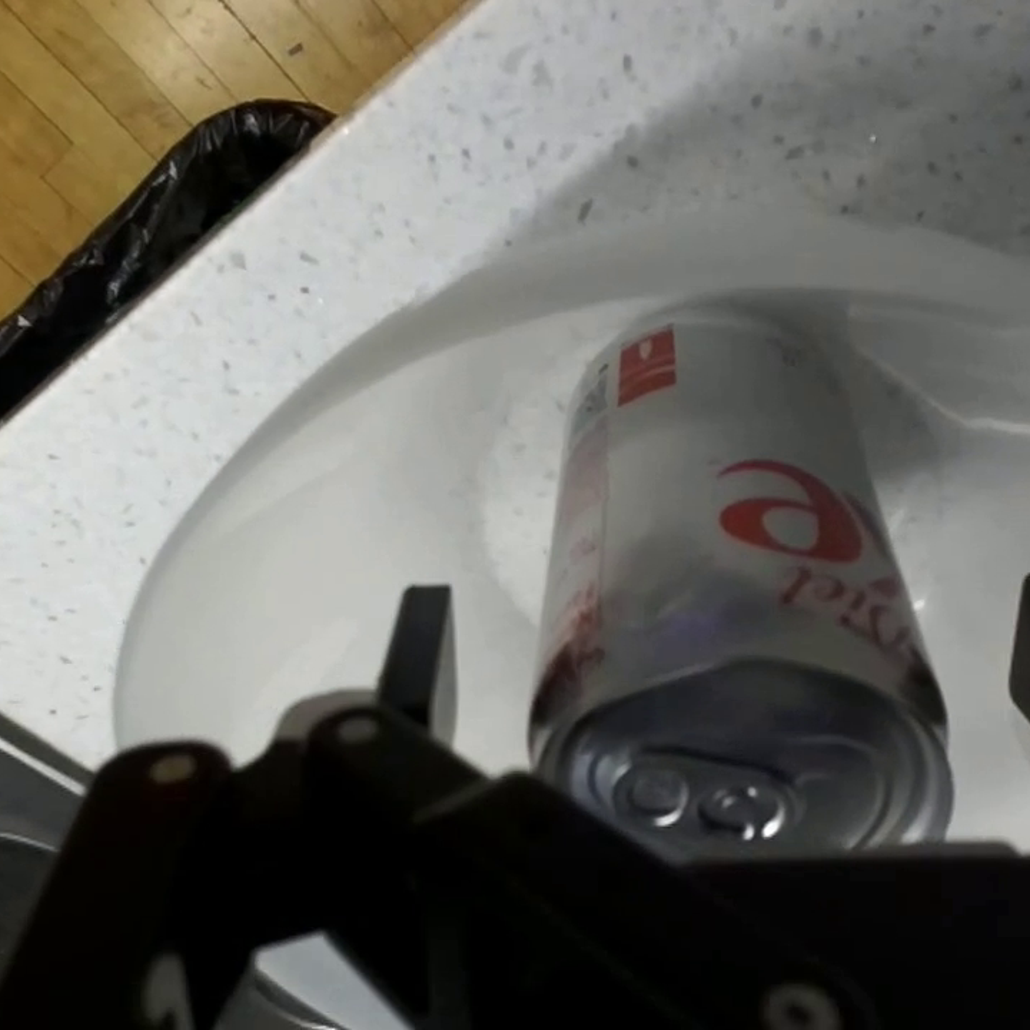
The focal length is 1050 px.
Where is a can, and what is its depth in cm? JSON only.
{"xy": [736, 713], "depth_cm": 12.8}
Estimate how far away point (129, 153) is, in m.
1.086
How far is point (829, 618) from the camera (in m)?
0.128
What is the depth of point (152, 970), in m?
0.083
